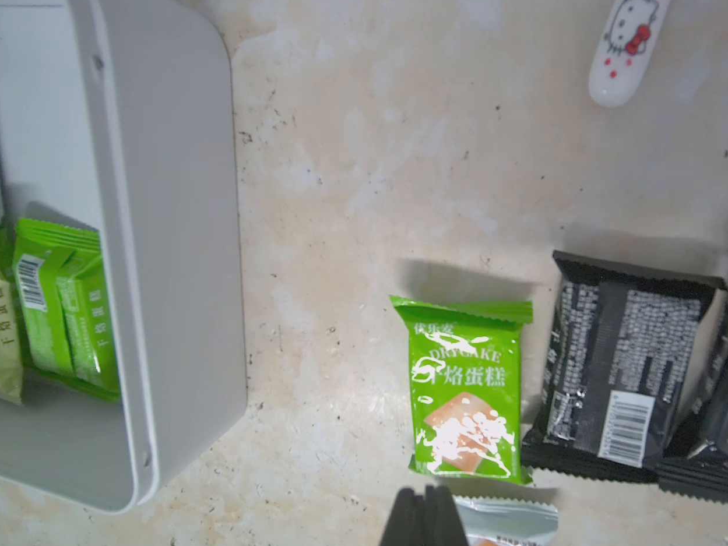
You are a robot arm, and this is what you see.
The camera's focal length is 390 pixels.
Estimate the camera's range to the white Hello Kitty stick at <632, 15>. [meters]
~0.101 meters

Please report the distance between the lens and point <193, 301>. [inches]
~6.7 inches

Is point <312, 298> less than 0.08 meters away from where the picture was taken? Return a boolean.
false

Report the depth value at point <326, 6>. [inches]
~5.8 inches

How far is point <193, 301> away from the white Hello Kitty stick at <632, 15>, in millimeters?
~178 millimeters

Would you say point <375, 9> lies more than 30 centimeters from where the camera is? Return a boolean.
false

